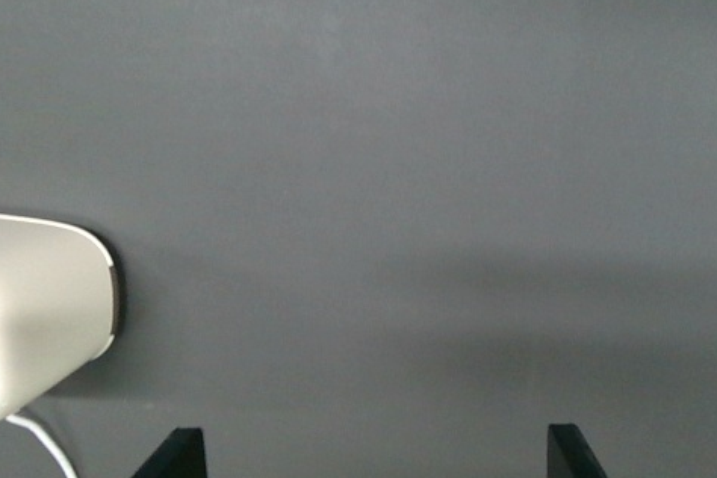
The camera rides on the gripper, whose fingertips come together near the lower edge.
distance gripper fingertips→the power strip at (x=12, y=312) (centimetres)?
37.7 cm
